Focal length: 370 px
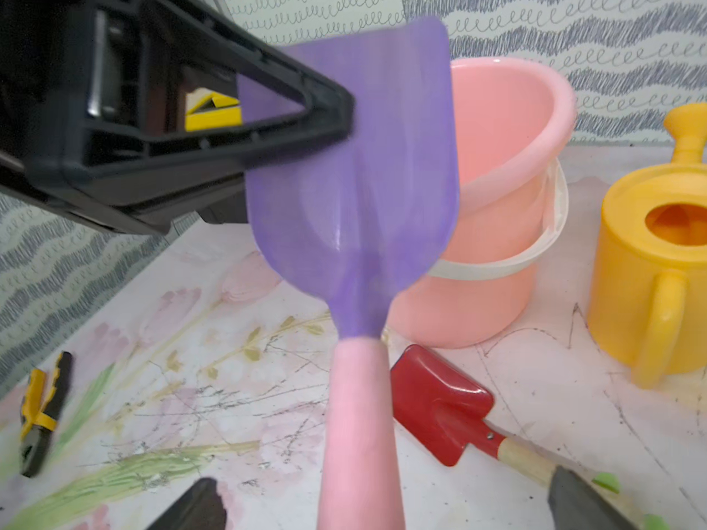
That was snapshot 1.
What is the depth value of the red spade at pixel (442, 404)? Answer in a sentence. As far as I can tell, the red spade at pixel (442, 404) is 313 millimetres from the camera.
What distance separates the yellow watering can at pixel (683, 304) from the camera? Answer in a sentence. Relative to the camera, the yellow watering can at pixel (683, 304) sits at a depth of 202 millimetres.
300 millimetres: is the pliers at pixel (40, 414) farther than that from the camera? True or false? True.
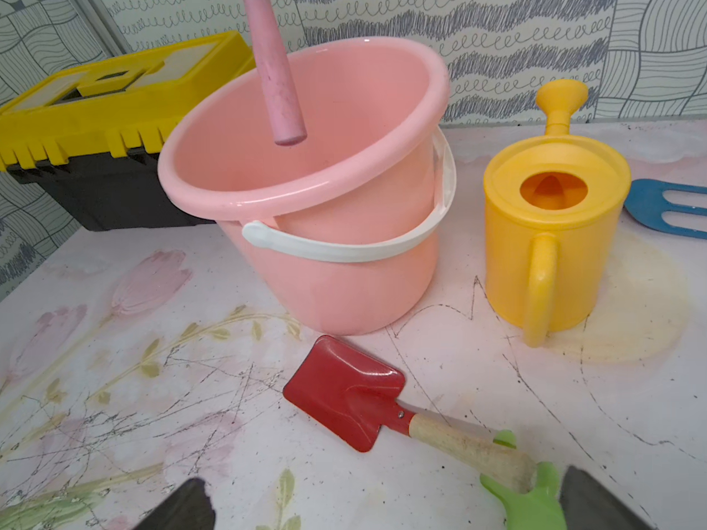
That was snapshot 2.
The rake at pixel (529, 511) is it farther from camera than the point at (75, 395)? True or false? False.
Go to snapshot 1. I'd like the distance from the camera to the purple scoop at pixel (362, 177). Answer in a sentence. The distance from the camera to the purple scoop at pixel (362, 177) is 132 millimetres.
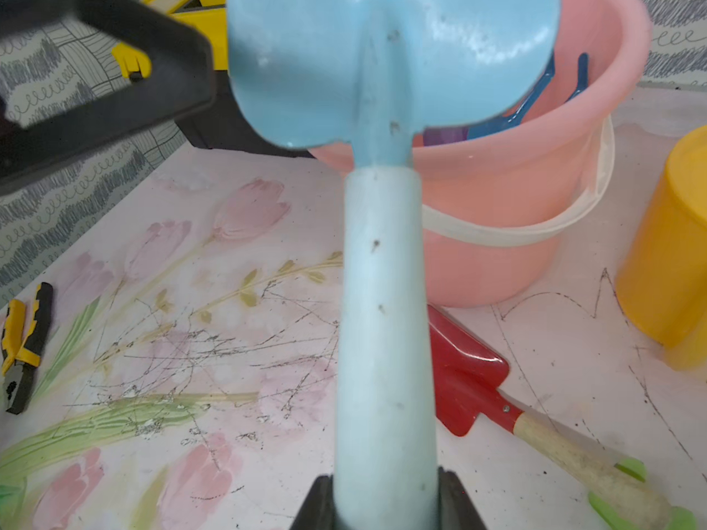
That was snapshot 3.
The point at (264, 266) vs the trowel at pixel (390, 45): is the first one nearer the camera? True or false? False.
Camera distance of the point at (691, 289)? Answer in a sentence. From the lens, the point at (691, 289) is about 216 millimetres away.
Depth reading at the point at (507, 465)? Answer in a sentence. The camera depth at the point at (507, 465) is 249 millimetres.
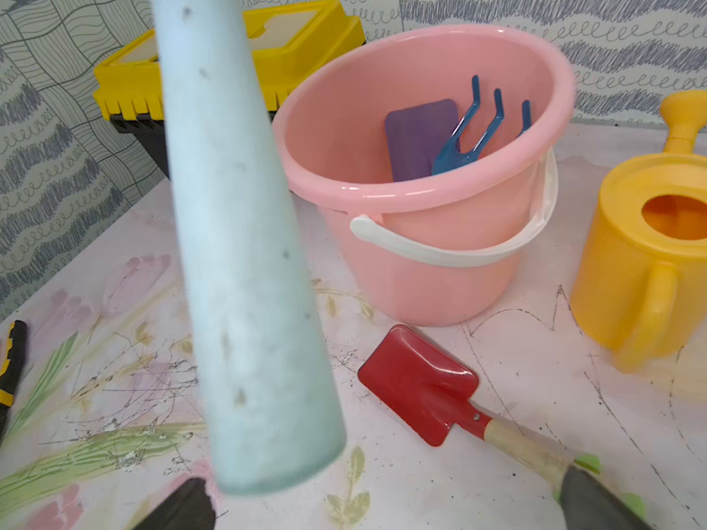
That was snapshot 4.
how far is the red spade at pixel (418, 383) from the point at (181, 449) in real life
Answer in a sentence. Going straight from the point at (181, 449) to the red spade at pixel (418, 383) covers 226 millimetres.
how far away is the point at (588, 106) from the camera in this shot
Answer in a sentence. The camera depth at the point at (588, 106) is 507 millimetres.
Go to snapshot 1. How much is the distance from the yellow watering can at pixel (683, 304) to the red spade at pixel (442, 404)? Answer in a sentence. The yellow watering can at pixel (683, 304) and the red spade at pixel (442, 404) are 185 millimetres apart.
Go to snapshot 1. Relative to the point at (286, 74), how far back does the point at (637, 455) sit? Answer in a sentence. From the camera, the point at (637, 455) is more distant than the point at (286, 74) by 112 millimetres.
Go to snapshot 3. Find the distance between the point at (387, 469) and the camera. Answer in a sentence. The z-distance from the camera to the point at (387, 469) is 71 millimetres.
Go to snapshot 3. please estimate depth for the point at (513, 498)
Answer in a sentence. Measured from the camera, the point at (513, 498) is 237 millimetres away.
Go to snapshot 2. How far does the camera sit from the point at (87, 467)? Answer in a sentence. The point at (87, 467) appears at a camera distance of 349 millimetres.
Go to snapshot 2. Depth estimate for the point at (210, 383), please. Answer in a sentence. The point at (210, 383) appears at a camera distance of 372 millimetres.
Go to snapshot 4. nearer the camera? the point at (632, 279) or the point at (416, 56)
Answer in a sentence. Between the point at (416, 56) and the point at (632, 279), the nearer to the camera turns out to be the point at (632, 279).
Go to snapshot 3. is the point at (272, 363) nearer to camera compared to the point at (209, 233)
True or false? True.
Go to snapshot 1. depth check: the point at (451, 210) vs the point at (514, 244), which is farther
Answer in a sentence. Given the point at (451, 210) and the point at (514, 244), the farther one from the lens is the point at (514, 244).
